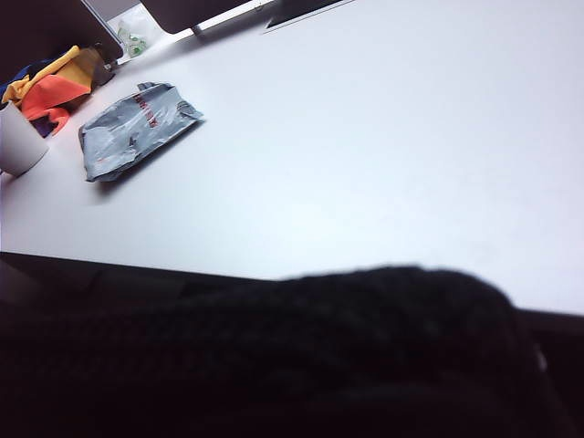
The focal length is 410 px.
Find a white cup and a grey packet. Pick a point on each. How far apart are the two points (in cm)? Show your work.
White cup: pixel (15, 136), depth ~ 112.1 cm
Grey packet: pixel (137, 129), depth ~ 77.2 cm
Difference in the image plane ~ 46.4 cm
Depth difference = 112.1 - 77.2 = 34.9 cm
Straight-line distance = sqrt(difference in the image plane**2 + depth difference**2) = sqrt(46.4**2 + 34.9**2) = 58.1 cm
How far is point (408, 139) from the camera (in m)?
0.437
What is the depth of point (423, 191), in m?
0.378
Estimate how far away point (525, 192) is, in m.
0.326
